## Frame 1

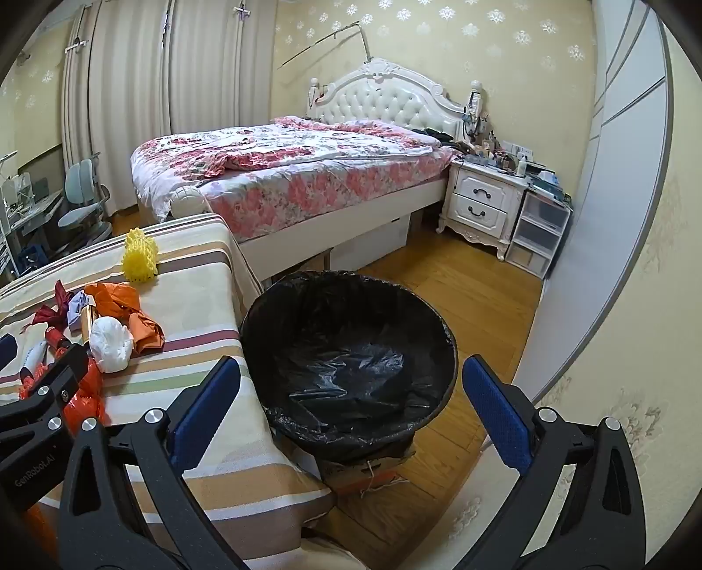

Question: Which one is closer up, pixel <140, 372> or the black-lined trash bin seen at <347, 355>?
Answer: pixel <140, 372>

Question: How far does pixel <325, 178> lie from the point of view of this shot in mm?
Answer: 911 mm

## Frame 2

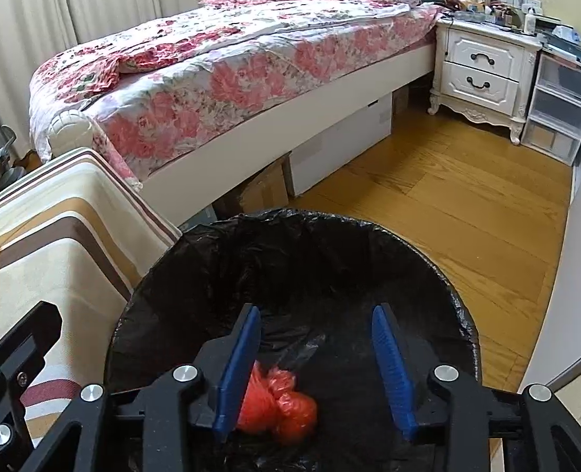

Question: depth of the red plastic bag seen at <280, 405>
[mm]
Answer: 251 mm

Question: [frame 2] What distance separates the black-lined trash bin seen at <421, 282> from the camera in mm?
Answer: 234 mm

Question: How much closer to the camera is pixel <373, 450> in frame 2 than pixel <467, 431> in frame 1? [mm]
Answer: 534 mm

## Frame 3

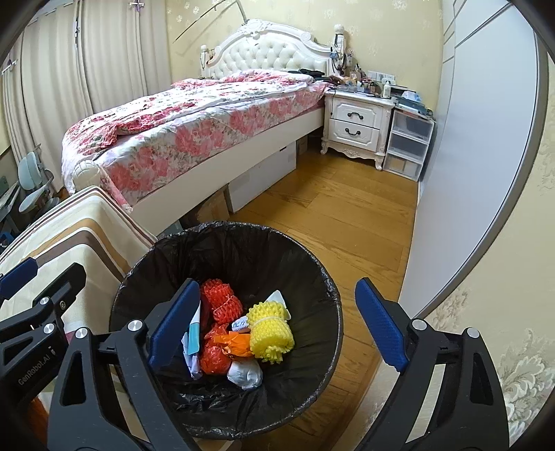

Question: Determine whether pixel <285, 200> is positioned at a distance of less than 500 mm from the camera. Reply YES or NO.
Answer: NO

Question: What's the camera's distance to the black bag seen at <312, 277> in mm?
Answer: 242 mm

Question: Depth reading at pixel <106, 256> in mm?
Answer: 232 mm

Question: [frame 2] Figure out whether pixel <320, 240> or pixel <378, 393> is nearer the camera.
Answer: pixel <378, 393>

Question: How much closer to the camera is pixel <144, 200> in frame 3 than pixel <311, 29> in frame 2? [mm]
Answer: 195 mm

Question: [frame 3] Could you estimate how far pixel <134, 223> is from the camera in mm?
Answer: 375 mm

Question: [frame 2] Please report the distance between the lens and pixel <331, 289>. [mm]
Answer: 312 mm

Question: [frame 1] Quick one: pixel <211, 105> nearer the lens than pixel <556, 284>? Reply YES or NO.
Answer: NO

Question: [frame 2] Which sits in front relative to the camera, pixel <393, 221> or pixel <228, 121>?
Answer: pixel <228, 121>

